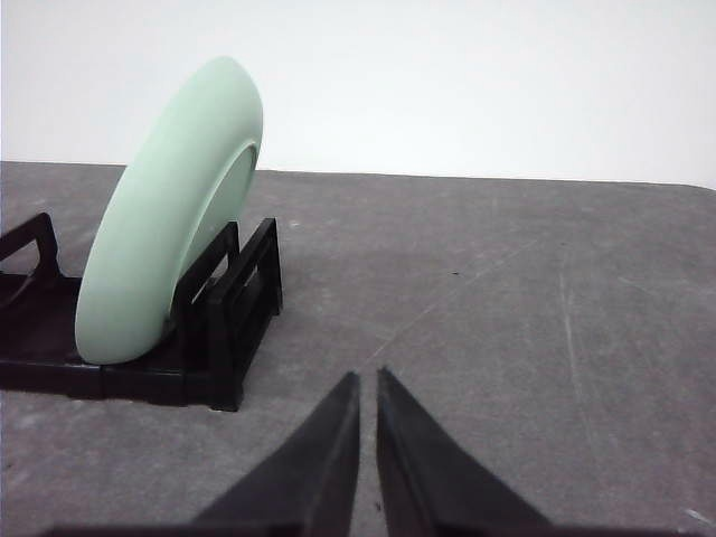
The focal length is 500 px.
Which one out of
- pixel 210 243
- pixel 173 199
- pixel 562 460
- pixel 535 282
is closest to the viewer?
pixel 173 199

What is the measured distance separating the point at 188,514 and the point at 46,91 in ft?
2.211

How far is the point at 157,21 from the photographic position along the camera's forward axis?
0.644 metres

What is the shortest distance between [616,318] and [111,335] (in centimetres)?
35.7

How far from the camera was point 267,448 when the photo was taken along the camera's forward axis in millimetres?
280

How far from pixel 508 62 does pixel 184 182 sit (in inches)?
20.93

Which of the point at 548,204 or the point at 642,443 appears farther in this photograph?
the point at 548,204

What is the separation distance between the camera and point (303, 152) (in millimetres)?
710

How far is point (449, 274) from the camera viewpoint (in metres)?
0.459

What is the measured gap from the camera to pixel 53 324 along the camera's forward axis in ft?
1.209

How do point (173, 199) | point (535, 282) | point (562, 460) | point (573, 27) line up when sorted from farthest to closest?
point (573, 27)
point (535, 282)
point (562, 460)
point (173, 199)

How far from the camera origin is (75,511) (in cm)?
24.3

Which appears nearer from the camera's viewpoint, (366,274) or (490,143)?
(366,274)

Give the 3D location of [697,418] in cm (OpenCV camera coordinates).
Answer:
(19.9, 9.2, 30.6)

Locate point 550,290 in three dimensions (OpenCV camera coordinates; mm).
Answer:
(158, 20, 437)

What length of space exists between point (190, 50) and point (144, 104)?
10.1 cm

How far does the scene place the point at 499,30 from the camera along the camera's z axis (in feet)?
2.055

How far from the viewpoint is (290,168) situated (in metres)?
0.722

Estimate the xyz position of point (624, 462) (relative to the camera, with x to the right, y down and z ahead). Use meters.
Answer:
(0.139, 0.106, 0.276)

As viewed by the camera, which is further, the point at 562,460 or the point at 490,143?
the point at 490,143

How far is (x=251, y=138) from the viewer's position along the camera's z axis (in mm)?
298

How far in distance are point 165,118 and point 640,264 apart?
436 millimetres

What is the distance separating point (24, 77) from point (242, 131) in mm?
597
